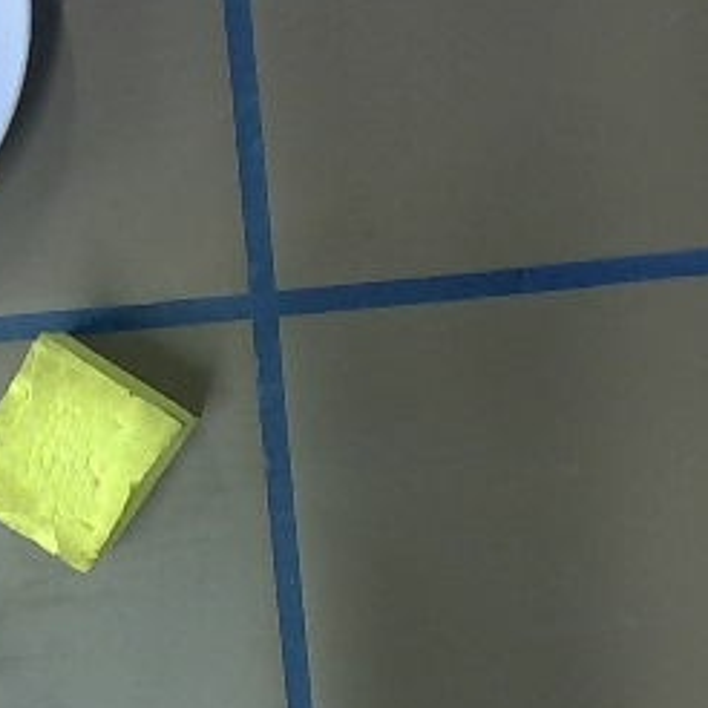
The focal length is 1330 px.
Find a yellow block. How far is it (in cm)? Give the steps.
Location: (79, 441)
Opposite edges: (16, 529), (120, 373)
Span in the image = sqrt((120 - 16)^2 + (529 - 373)^2) = 187 px
True span: about 6.3 cm
Distance from the camera = focal length * true span / span in the image = 1330 * 6.3 / 187 = 44.8 cm
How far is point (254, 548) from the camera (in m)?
0.510
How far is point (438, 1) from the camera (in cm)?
48.4
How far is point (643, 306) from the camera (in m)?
0.499
